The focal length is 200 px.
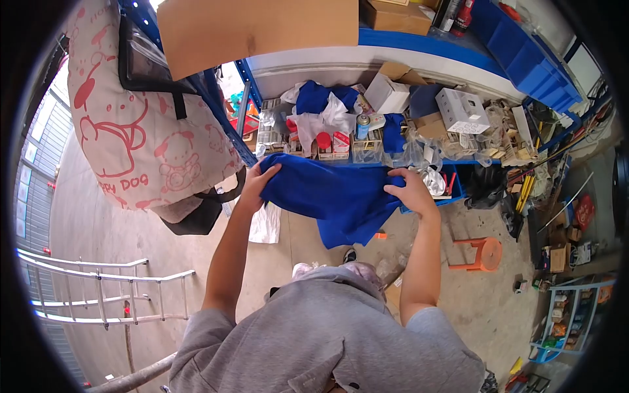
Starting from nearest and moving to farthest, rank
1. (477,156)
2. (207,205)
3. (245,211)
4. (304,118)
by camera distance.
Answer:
(245,211)
(207,205)
(304,118)
(477,156)

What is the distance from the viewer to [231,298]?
395 millimetres

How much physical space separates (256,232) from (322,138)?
3.583 feet

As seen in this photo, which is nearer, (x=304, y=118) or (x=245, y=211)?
(x=245, y=211)

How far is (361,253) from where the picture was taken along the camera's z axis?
1.635 meters

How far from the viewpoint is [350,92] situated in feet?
2.967

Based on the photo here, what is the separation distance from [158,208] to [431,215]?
674mm

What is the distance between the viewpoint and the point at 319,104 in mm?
890

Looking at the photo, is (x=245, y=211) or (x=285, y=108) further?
(x=285, y=108)

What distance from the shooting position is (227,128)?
62.7 cm

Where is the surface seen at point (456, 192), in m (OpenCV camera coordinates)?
(1.010, 0.002, 1.263)

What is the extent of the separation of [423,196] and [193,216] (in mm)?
653

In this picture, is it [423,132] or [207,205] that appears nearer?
[207,205]

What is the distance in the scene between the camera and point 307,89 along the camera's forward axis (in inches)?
34.48

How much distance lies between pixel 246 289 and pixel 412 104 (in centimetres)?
180.8

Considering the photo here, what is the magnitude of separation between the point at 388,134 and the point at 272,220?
118.7 centimetres

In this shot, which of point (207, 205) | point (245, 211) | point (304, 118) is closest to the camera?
point (245, 211)

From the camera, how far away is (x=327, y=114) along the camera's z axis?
0.911 m

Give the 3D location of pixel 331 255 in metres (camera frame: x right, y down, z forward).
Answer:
(0.094, 0.540, 1.661)

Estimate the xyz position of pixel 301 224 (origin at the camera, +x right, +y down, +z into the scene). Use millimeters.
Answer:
(-169, 280, 1722)

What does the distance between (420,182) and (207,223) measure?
0.655 meters

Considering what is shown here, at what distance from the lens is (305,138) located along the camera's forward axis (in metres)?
0.932

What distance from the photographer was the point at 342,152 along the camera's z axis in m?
0.924
